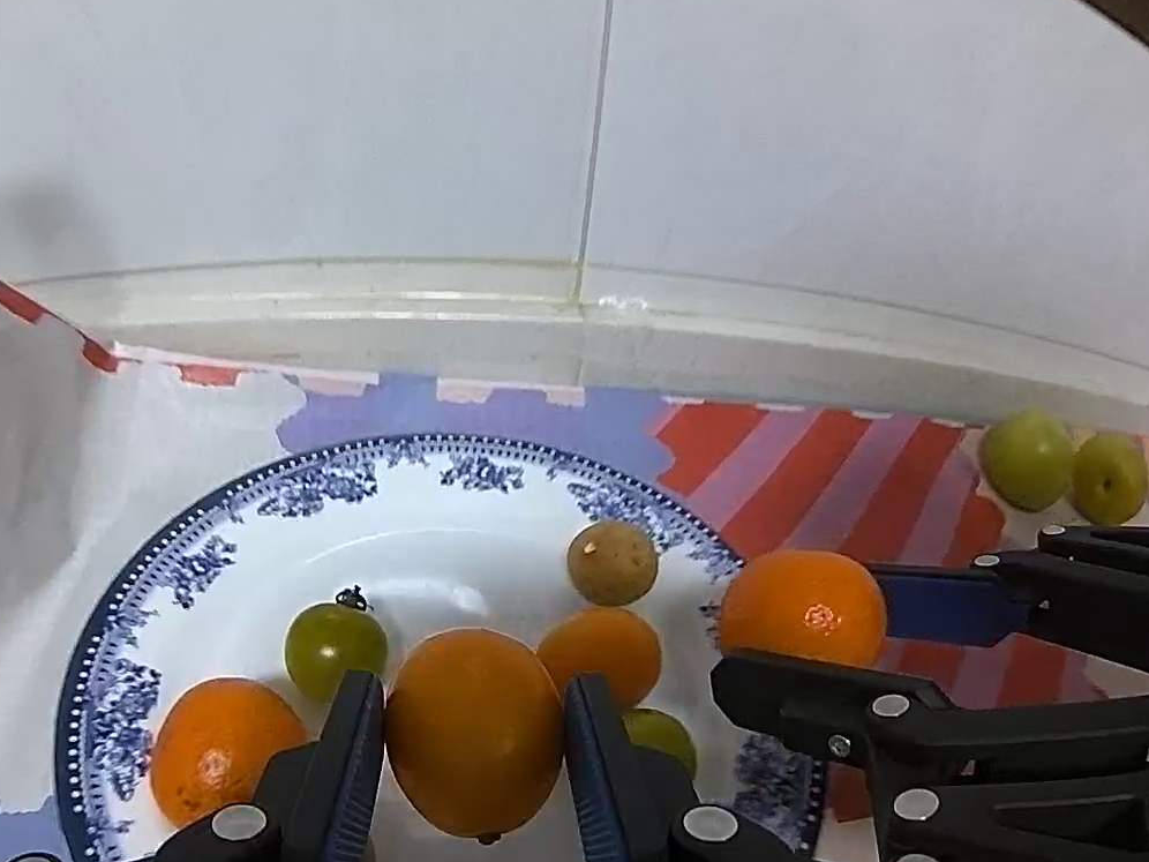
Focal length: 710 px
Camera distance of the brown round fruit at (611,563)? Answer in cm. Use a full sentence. Looking through the camera, the brown round fruit at (611,563) is about 21.4 cm away.
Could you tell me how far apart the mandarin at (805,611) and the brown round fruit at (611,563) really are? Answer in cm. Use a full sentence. The real-world distance between the mandarin at (805,611) and the brown round fruit at (611,563) is approximately 7.9 cm.
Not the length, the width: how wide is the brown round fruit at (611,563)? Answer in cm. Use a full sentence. For the brown round fruit at (611,563), the width is 2.8 cm.
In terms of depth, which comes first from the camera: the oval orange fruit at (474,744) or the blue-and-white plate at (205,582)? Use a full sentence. Comparing the oval orange fruit at (474,744) with the blue-and-white plate at (205,582), the nearer to the camera is the oval orange fruit.
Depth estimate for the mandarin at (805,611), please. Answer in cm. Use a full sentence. Measured from the camera, the mandarin at (805,611) is 14.0 cm away.
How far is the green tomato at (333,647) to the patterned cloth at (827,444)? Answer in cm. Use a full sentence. The green tomato at (333,647) and the patterned cloth at (827,444) sit about 23.5 cm from each other.
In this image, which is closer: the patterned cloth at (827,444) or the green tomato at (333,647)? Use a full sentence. Measured from the camera, the closer of the patterned cloth at (827,444) and the green tomato at (333,647) is the green tomato.
